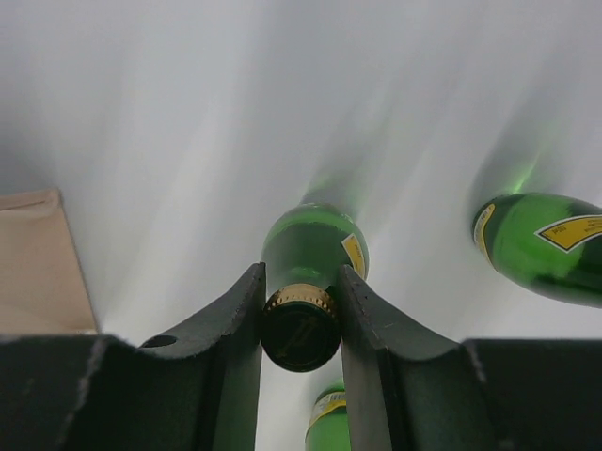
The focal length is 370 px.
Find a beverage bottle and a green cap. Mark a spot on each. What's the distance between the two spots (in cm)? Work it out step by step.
Beverage bottle: at (326, 434), depth ≈ 29.0 cm
Green cap: at (299, 323), depth ≈ 11.6 cm
Offset across the image ≈ 13.6 cm
Depth offset = 29.0 − 11.6 = 17.4 cm
Straight-line distance = √(offset across the image² + depth offset²) = √(13.6² + 17.4²) = 22.1 cm
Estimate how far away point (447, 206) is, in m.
0.31
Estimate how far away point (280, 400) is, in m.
0.35
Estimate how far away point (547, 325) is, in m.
0.33
